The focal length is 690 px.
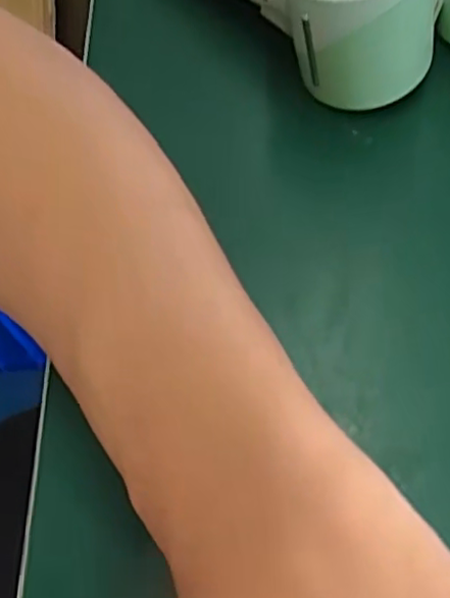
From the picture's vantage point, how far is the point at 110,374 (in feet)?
0.661

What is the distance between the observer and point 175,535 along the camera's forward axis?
0.177m

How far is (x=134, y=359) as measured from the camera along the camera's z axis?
0.202 metres

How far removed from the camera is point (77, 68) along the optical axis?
0.905ft

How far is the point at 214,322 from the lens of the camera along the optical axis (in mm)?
205

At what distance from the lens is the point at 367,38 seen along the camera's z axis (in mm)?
285

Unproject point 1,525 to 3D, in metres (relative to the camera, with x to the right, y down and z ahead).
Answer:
(-0.151, 0.155, 0.457)

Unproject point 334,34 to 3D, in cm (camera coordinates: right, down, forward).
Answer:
(4.5, -10.5, 28.9)

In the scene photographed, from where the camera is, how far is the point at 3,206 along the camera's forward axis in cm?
23.2

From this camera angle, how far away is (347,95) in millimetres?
317

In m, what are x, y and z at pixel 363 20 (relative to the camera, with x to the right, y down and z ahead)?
(0.055, -0.106, 0.280)

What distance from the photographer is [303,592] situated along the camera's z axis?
0.155 m
